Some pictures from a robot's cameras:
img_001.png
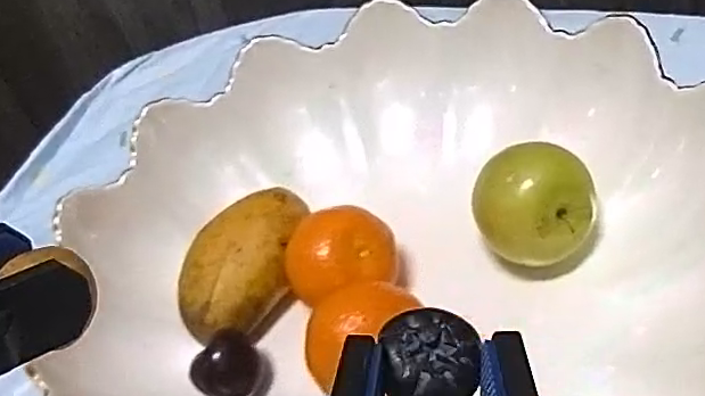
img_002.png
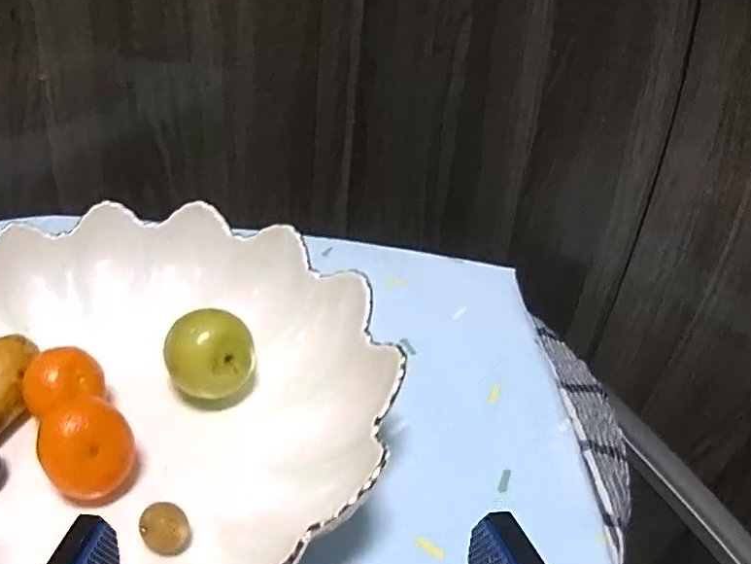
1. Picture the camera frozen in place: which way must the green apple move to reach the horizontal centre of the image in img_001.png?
Left
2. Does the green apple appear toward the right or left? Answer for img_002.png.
Left
